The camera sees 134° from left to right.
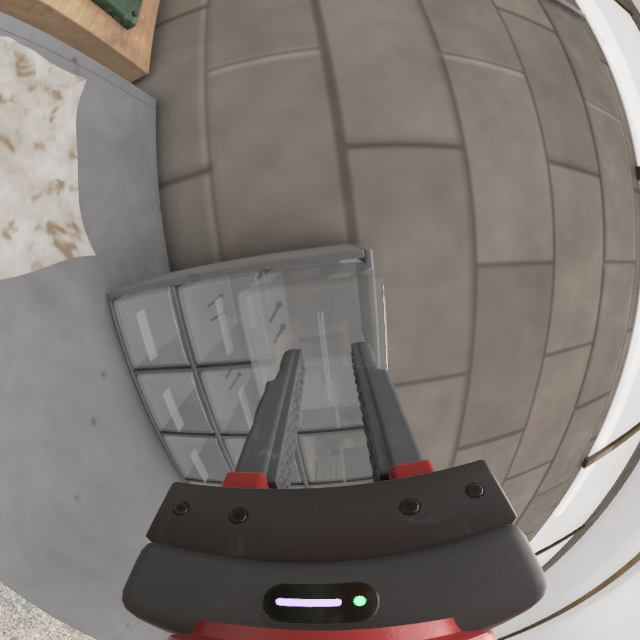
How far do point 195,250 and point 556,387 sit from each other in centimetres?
81.5

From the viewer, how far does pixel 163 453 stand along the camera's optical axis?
1.034 feet

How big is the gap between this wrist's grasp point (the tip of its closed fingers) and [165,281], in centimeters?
19.1

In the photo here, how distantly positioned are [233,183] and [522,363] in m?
0.63

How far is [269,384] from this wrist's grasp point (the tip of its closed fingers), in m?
0.05

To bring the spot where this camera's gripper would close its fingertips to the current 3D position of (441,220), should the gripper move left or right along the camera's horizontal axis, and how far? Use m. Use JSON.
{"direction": "right", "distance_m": 0.184}

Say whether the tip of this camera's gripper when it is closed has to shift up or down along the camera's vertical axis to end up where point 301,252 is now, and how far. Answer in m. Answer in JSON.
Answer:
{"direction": "up", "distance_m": 0.099}

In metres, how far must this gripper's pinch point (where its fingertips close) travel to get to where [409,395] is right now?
0.36

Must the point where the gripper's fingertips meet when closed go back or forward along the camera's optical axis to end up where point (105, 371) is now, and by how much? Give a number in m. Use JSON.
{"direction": "forward", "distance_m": 0.073}

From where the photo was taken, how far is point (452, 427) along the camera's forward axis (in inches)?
19.51

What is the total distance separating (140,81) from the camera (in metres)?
0.29

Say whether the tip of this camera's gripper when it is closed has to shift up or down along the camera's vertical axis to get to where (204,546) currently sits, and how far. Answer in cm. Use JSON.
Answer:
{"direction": "down", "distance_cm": 2.3}

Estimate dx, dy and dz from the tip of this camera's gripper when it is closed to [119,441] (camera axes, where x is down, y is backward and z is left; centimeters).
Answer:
(11.7, -7.0, 23.7)

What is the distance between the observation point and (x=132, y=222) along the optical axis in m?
0.30

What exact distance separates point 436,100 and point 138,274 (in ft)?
1.73

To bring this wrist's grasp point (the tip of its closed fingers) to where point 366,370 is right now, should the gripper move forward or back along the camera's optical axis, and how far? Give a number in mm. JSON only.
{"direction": "back", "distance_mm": 40}

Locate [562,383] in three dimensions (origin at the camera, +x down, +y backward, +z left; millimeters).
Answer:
(154, -469, -587)

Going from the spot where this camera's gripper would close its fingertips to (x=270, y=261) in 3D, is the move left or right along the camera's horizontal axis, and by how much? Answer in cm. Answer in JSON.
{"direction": "left", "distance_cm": 4.9}

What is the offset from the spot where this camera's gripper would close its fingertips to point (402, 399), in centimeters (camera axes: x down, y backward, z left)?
(12.2, -30.7, -14.6)

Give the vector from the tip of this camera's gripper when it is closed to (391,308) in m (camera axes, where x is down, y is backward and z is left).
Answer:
(-0.042, -0.256, -0.108)
